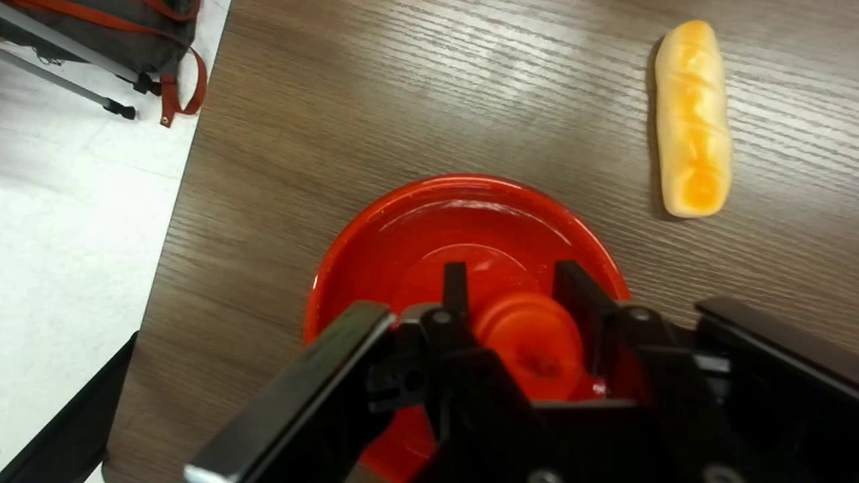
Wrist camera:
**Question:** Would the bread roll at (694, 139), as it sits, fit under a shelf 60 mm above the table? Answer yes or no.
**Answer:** Yes.

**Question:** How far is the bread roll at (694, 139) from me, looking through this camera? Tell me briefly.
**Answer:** I'd estimate 247 mm.

